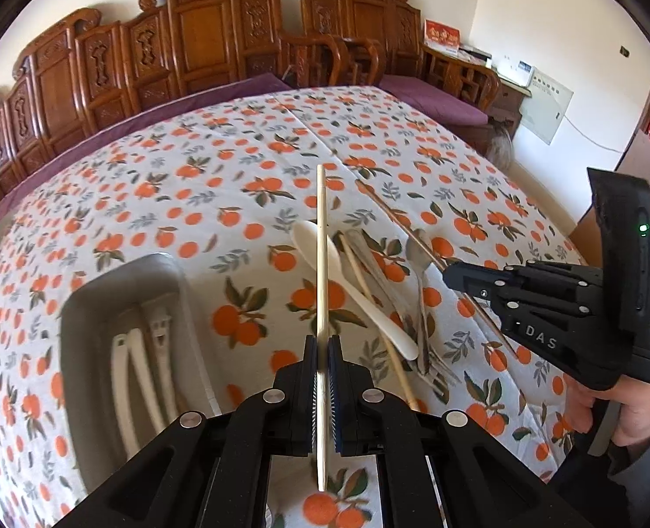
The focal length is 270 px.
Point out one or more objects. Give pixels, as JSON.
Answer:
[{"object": "tray", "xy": [79, 311]}]

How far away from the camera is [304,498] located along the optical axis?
129mm

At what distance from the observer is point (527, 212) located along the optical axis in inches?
13.26

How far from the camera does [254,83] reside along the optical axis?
88.6cm

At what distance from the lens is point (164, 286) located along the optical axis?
0.660 feet

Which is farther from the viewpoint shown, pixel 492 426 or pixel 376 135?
pixel 376 135

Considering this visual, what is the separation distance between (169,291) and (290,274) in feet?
0.37

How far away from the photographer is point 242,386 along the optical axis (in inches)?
6.92

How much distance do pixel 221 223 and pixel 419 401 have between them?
0.25 metres

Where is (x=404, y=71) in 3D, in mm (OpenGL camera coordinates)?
(440, 1081, -1174)

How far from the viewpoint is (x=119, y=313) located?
0.19m

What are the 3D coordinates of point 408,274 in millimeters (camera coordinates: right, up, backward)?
(79, -10, -246)

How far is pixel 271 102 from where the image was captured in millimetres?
492

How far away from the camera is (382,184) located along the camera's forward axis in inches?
12.89

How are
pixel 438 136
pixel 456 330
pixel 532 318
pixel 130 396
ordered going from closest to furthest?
pixel 532 318 → pixel 130 396 → pixel 456 330 → pixel 438 136

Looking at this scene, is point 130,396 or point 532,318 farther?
point 130,396

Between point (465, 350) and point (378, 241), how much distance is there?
0.14 meters

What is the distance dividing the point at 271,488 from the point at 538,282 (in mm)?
241
